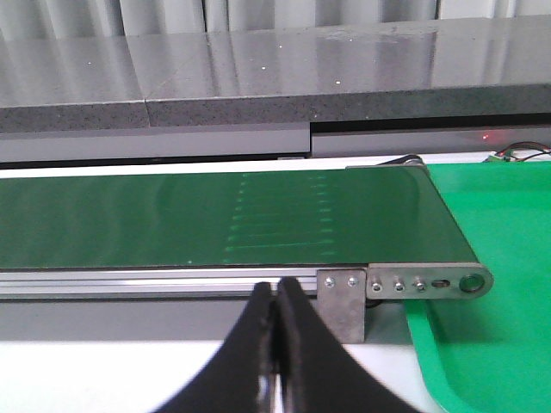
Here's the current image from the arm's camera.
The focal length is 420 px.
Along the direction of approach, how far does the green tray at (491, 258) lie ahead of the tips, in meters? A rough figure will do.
Around 0.25 m to go.
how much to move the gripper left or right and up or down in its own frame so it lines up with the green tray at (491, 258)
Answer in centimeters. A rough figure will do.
You'd move 19 cm right and 12 cm down.
